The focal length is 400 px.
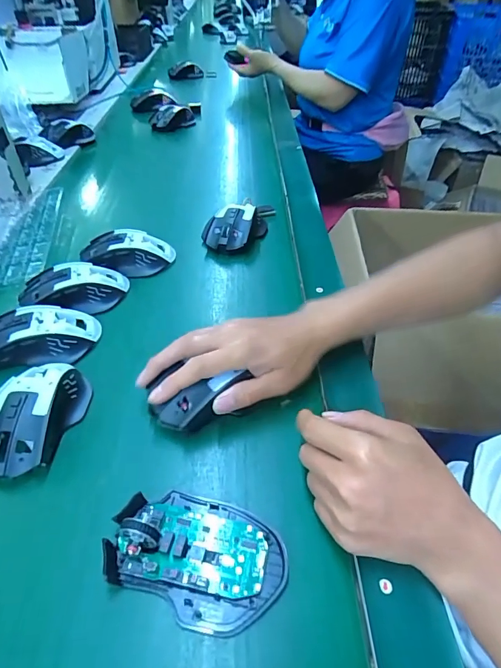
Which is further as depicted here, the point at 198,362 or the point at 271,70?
the point at 271,70

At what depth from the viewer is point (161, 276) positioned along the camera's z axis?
51.2cm

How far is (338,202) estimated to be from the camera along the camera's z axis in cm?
121.7

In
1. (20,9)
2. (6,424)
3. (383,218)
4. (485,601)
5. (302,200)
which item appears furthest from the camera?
(20,9)

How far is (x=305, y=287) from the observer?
0.495 m

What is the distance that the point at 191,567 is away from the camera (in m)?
0.258

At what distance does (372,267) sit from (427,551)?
2.458 feet

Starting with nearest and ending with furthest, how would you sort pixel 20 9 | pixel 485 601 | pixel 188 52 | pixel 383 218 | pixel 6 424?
pixel 485 601, pixel 6 424, pixel 383 218, pixel 20 9, pixel 188 52

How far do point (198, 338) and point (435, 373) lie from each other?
41.9 cm

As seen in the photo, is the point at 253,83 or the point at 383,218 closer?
the point at 383,218

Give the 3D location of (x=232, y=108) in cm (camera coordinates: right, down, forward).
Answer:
(-4.6, -56.8, 100.6)

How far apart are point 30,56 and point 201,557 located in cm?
124.5

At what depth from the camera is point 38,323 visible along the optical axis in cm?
39.3

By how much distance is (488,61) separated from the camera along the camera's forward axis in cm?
194.6

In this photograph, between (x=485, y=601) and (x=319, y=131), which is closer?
(x=485, y=601)

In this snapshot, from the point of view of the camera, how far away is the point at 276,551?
270 millimetres

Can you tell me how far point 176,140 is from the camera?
925 mm

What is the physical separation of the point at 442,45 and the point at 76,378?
268.6 cm

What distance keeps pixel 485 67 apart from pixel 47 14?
1946 mm

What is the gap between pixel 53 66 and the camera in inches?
40.30

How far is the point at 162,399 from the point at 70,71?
964 millimetres

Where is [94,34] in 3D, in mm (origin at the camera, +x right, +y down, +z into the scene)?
(-414, -795, 1061)

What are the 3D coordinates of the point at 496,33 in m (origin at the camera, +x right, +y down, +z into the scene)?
(1.233, -1.510, 2.007)
